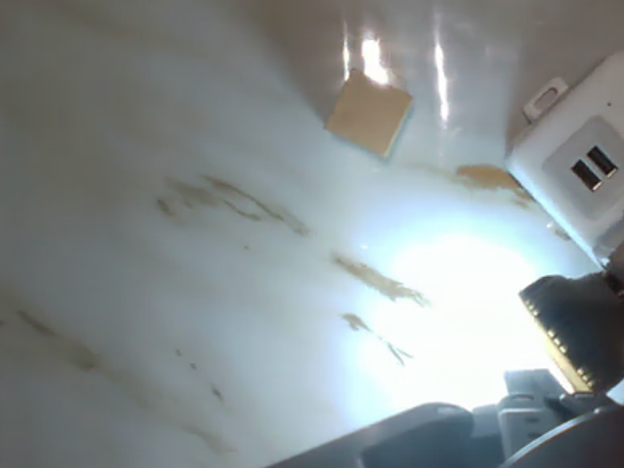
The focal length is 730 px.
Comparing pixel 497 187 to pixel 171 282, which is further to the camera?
pixel 171 282

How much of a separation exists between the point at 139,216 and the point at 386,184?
121mm

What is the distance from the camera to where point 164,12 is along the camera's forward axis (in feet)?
1.169

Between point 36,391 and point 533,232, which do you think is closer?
point 533,232

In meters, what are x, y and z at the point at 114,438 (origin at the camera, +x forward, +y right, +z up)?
(0.378, -0.096, -0.101)

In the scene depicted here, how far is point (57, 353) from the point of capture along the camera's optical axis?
37.9 centimetres

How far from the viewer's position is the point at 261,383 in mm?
364

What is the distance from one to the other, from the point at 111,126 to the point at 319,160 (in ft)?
0.332

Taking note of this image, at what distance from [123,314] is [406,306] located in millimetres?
138

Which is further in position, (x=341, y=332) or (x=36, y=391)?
(x=36, y=391)

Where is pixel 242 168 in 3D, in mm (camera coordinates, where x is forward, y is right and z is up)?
(356, -33, 32)

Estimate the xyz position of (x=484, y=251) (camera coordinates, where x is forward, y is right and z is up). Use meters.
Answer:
(0.341, 0.082, -0.009)

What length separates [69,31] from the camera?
0.364m

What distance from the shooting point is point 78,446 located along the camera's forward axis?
0.381 metres

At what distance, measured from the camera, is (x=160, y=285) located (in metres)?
0.368

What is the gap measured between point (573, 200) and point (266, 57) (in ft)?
0.519

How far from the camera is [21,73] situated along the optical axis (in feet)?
1.212

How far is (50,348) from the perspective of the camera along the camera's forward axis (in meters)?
0.379

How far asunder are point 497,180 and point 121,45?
0.627 feet

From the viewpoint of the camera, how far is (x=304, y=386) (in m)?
0.361

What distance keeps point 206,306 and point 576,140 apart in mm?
191
